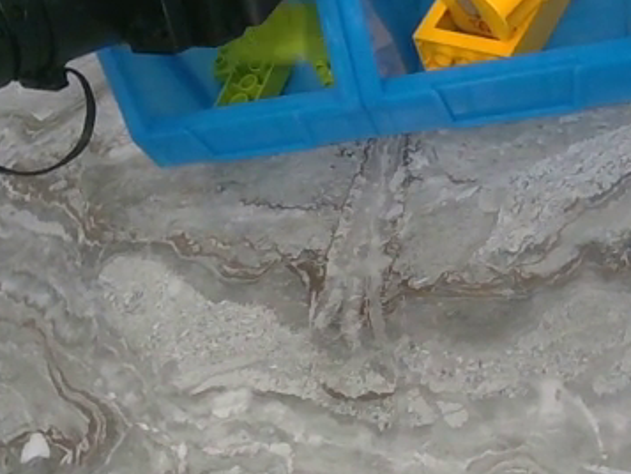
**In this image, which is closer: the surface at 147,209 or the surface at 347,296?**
surface at 347,296

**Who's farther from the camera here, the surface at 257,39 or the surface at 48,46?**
surface at 257,39

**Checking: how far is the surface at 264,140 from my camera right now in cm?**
42.5

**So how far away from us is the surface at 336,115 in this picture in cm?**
39.3

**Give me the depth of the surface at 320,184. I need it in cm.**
43.5

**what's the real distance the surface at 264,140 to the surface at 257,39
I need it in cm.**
9.1

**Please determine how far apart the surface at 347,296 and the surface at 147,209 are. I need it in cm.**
17.3

